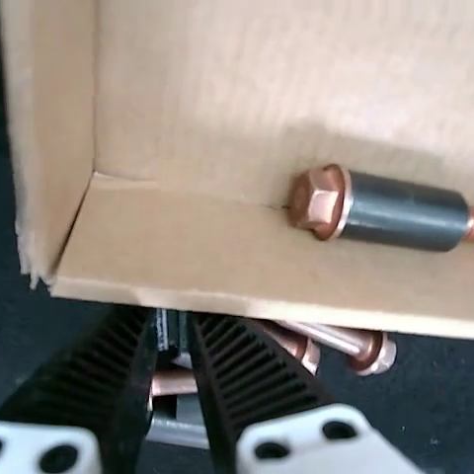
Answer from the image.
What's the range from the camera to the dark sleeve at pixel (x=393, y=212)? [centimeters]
12.4 cm.

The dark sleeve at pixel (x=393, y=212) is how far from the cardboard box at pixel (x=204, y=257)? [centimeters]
5.4 cm.

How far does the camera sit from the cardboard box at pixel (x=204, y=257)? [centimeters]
11.8 cm.

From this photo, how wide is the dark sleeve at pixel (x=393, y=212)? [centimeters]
1.8 cm.

